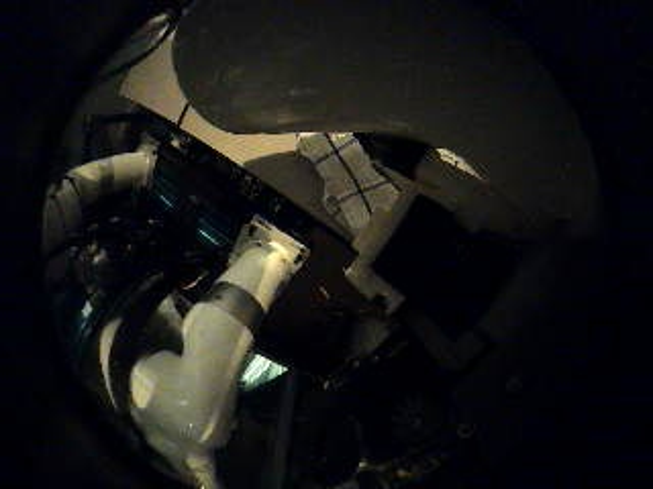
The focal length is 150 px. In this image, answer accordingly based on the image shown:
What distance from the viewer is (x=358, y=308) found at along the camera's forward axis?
152.6 cm

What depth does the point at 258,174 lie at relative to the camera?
206 mm

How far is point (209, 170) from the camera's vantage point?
265mm

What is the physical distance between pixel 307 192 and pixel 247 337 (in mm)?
204

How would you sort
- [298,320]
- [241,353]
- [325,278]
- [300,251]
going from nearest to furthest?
[241,353], [300,251], [325,278], [298,320]

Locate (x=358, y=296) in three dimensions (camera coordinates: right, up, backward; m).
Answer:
(0.334, -0.552, -1.459)

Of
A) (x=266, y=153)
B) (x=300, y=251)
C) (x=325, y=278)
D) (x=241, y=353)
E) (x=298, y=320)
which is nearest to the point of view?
(x=241, y=353)

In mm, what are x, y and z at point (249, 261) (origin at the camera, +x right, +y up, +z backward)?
(-124, -35, -241)

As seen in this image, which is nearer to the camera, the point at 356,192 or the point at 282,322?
the point at 356,192

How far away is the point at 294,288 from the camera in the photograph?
147.8cm

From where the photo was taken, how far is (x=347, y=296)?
147.1 cm

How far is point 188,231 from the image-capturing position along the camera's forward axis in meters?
0.306

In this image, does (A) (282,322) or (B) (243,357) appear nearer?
(B) (243,357)

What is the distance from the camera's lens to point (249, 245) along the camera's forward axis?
0.289 metres

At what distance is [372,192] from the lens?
6.92 inches

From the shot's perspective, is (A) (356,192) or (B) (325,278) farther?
(B) (325,278)

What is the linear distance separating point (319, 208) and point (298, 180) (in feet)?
0.166

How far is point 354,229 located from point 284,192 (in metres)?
0.113

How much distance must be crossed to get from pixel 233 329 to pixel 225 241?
9.26 inches

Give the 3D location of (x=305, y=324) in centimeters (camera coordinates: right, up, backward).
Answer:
(-23.5, -101.9, -171.5)

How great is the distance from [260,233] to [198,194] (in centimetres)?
17.8

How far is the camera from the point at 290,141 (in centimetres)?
18.6

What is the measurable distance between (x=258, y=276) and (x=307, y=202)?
134 mm
